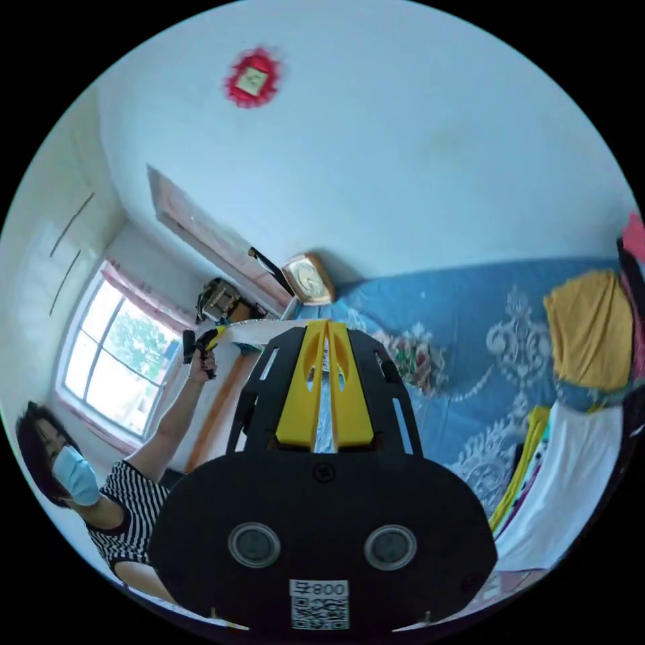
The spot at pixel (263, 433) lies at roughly 5.9 centimeters from the camera.
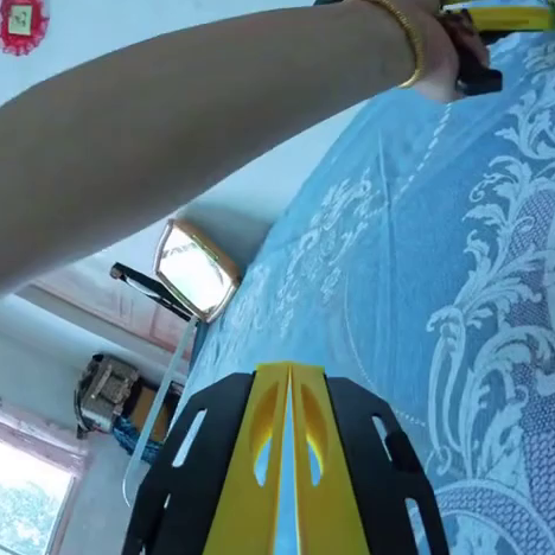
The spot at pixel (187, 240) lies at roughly 129.1 centimeters from the camera.
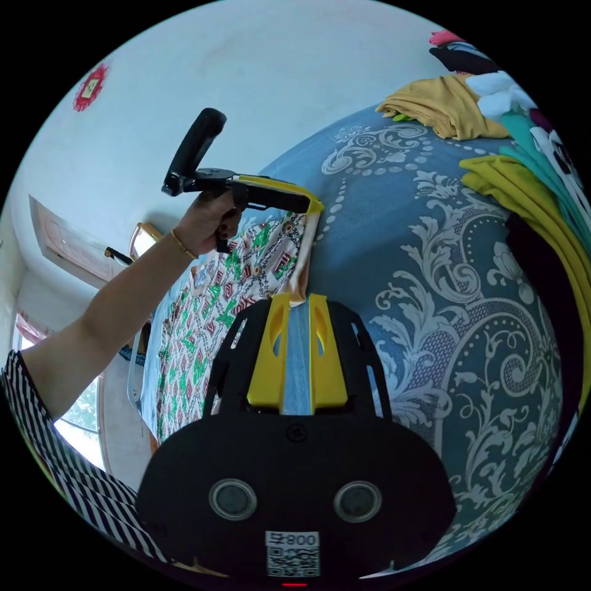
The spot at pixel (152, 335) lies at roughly 86.7 centimeters from the camera.
